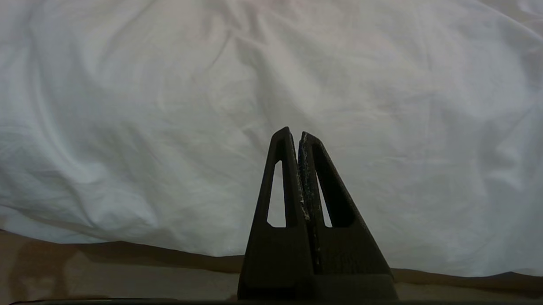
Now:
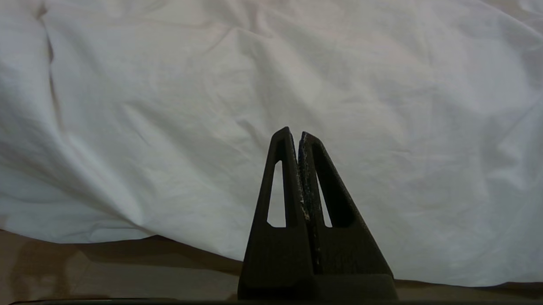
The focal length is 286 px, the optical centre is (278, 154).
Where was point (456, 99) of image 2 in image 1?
[454, 103]
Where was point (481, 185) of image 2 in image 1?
[478, 187]
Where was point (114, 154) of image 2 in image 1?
[120, 163]
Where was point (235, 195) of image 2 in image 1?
[238, 200]
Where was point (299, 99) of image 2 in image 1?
[299, 106]
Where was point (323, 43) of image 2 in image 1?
[322, 49]
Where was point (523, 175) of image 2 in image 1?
[520, 177]
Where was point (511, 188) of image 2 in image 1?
[507, 190]
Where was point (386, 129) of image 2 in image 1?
[384, 135]
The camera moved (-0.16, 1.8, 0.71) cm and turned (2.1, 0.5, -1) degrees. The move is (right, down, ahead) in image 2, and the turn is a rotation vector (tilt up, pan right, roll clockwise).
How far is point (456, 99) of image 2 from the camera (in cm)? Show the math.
Same point in image 1: (454, 103)
Lens distortion: small
Without the rotation = (454, 103) rotated by (-2.1, -0.5, 1) degrees = (450, 117)
Disparity in y = 117 - 99 = 18 px
Pixels from centre = 117 - 154 = -37 px
Depth = (focal length * move down - pixels from centre * move ahead) / disparity = (286 * 1.8 - (-37) * 0.71) / 18 = (514.8 - (-26.27)) / 18 = 541.07 / 18 = 30.1 cm
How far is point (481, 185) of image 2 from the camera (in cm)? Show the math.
Same point in image 1: (478, 187)
Lens distortion: small
Without the rotation = (478, 187) rotated by (-2.1, -0.5, 1) degrees = (475, 201)
Disparity in y = 201 - 185 = 16 px
Pixels from centre = 201 - 154 = 47 px
Depth = (focal length * move down - pixels from centre * move ahead) / disparity = (286 * 1.8 - 47 * 0.71) / 16 = (514.8 - 33.37) / 16 = 481.43 / 16 = 30.1 cm
